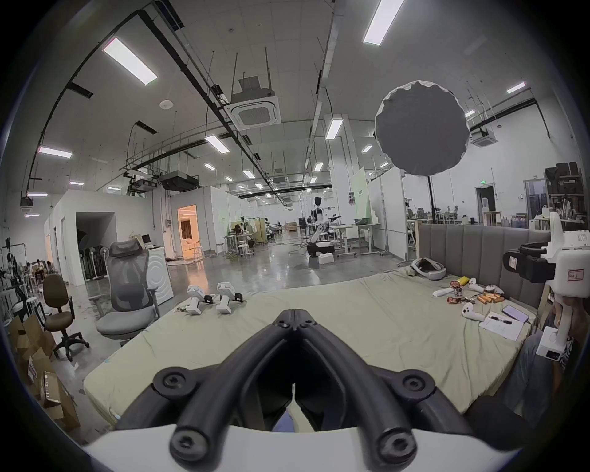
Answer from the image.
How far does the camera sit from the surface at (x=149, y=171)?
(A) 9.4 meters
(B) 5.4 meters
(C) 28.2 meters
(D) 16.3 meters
B
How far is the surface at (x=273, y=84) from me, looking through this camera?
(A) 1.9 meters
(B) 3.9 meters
B
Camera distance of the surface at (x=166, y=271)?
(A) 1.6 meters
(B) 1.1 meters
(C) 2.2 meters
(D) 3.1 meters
C
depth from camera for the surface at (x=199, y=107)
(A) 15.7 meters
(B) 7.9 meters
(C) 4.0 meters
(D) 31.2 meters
C
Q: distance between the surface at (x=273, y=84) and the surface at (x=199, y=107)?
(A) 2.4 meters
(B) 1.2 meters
A
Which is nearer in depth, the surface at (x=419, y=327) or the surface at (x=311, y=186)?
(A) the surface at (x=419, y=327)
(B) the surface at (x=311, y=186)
A
